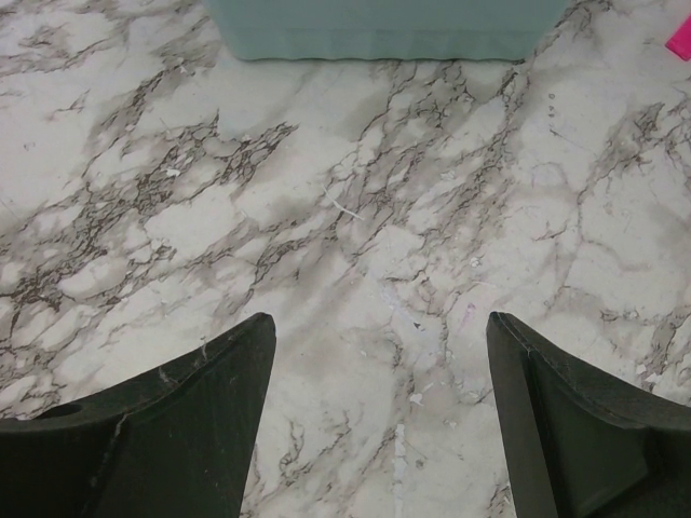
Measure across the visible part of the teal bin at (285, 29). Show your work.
True size ≈ 23.6 cm
Opposite edges: (220, 30), (547, 30)
Size in pixels = 547 - 220 = 327 px
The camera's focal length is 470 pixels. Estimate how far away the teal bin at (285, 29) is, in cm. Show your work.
Depth = focal length * true size / size in pixels = 470 * 23.6 / 327 = 33.9 cm
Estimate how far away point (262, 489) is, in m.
0.27
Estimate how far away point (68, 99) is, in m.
0.33
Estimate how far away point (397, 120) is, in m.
0.36
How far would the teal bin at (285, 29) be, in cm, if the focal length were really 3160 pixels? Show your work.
Depth = focal length * true size / size in pixels = 3160 * 23.6 / 327 = 228.1 cm
